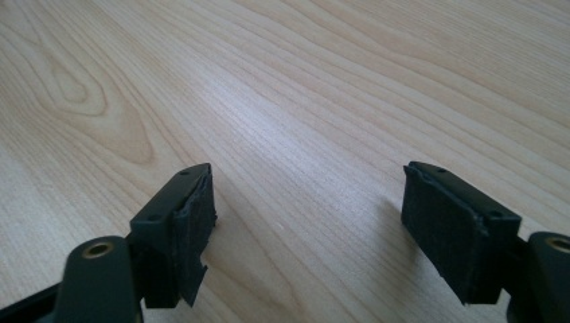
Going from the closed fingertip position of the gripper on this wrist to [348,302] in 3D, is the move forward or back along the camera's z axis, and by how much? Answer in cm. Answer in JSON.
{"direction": "back", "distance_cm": 2.0}

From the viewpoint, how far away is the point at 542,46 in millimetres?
154

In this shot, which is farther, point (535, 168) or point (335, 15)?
point (335, 15)

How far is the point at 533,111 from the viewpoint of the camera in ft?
0.433

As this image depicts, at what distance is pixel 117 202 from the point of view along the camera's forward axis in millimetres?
109

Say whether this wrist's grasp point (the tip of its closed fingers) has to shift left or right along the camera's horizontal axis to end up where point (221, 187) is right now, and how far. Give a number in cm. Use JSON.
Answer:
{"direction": "left", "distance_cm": 3.3}

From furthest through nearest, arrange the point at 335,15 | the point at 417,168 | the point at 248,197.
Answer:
the point at 335,15 > the point at 248,197 > the point at 417,168

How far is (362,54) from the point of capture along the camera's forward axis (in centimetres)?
15.0

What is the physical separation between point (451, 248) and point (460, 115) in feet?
0.274

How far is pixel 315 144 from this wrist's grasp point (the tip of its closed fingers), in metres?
0.017

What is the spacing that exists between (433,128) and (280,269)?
0.290ft

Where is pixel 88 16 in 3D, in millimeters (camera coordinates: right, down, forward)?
(-112, -82, 166)

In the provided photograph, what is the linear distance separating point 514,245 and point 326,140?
0.243 feet

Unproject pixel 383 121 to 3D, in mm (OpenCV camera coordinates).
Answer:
(44, -17, 128)

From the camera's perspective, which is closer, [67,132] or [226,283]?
[226,283]

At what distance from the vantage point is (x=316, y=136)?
0.124 metres

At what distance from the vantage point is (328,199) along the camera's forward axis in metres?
0.110

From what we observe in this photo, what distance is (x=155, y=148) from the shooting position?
0.397ft

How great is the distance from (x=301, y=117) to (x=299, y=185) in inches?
1.29

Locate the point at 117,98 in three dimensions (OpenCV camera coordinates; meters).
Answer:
(-0.077, -0.029, 0.135)

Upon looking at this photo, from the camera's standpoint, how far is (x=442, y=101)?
13.4 cm

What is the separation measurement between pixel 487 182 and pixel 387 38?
89 mm

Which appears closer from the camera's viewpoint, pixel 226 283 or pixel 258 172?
pixel 226 283

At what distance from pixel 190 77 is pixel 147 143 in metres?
0.040

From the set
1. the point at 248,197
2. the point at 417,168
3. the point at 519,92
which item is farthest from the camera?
the point at 519,92

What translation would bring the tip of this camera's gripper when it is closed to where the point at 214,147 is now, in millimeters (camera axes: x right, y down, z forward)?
(-38, -12, 9)

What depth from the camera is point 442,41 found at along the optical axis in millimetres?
156
